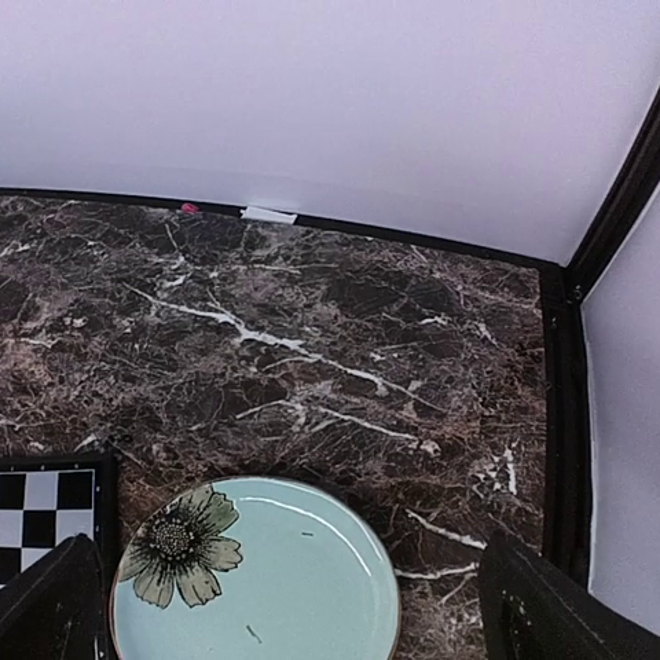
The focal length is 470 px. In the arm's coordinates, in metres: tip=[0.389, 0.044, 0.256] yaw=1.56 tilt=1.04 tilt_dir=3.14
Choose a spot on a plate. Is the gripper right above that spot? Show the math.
Plate: at (253, 567)
Spot straight below the gripper: (297, 599)
Error right in the picture ≈ -0.031 m
Error up in the picture ≈ 0.024 m
Picture right, in the arm's axes = (cos(yaw), sin(yaw)) = (cos(1.56), sin(1.56)) = (0.011, 1.000)
Picture up, in the arm's axes = (-sin(yaw), cos(yaw)) = (-1.000, 0.011)
Move = error right * picture right + error up * picture up = -0.031 * (0.011, 1.000) + 0.024 * (-1.000, 0.011) = (-0.024, -0.031) m
Goal = tip + move = (0.389, 0.044) + (-0.024, -0.031) = (0.365, 0.013) m
Distance to move = sqrt((-0.024)^2 + (-0.031)^2) = 0.039 m
Lined up (within 0.02 m)? 0.039 >= 0.02, so no
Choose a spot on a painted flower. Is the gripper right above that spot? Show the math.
Painted flower: at (178, 550)
Spot straight below the gripper: (297, 599)
Error right in the picture ≈ -0.086 m
Error up in the picture ≈ 0.033 m
Picture right, in the arm's axes = (cos(yaw), sin(yaw)) = (cos(1.56), sin(1.56)) = (0.011, 1.000)
Picture up, in the arm's axes = (-sin(yaw), cos(yaw)) = (-1.000, 0.011)
Move = error right * picture right + error up * picture up = -0.086 * (0.011, 1.000) + 0.033 * (-1.000, 0.011) = (-0.034, -0.086) m
Goal = tip + move = (0.389, 0.044) + (-0.034, -0.086) = (0.355, -0.042) m
Distance to move = sqrt((-0.034)^2 + (-0.086)^2) = 0.092 m
Lined up (within 0.02 m)? 0.092 >= 0.02, so no
